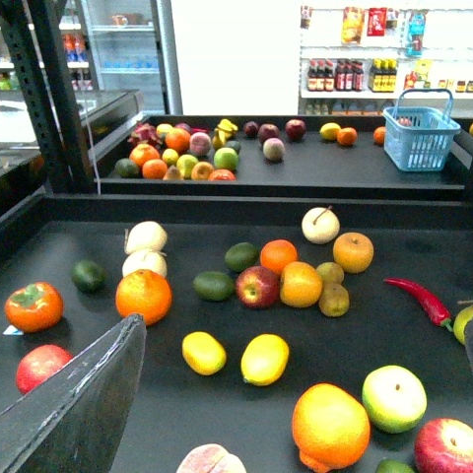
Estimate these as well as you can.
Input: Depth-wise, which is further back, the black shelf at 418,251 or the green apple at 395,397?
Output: The farther one is the black shelf.
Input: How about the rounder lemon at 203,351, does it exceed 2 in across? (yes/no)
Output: Yes.
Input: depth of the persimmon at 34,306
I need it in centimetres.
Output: 65.6 cm.
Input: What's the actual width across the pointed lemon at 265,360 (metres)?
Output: Something like 0.068 m.
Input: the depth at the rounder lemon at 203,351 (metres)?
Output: 0.600 m.
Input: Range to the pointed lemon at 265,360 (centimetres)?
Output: Approximately 57.8 cm.
